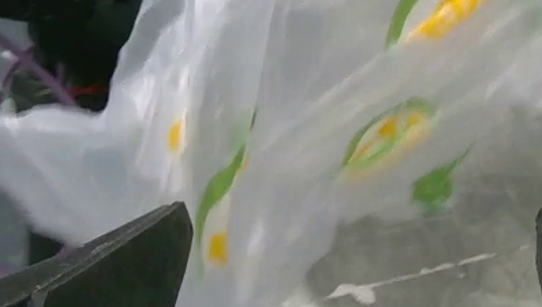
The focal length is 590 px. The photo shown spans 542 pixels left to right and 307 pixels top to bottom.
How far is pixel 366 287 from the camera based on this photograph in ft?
1.295

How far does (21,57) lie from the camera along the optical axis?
22.24 inches

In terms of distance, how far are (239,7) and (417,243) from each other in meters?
0.239

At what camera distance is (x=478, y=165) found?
1.297 ft

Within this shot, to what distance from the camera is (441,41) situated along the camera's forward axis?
0.230 meters

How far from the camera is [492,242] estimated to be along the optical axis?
373 mm

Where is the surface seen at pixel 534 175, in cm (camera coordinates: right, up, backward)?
(17.8, -1.5, -37.8)

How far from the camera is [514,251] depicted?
0.366 meters

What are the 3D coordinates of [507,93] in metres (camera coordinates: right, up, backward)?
(0.103, 0.026, -0.244)

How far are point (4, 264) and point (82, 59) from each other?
0.562ft

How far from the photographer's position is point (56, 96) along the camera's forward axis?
541 mm

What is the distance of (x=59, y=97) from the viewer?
0.540m

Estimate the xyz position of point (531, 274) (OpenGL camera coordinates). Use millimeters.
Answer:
(166, -78, -356)

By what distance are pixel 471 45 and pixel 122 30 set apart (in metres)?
0.346

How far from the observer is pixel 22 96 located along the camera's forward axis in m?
0.564
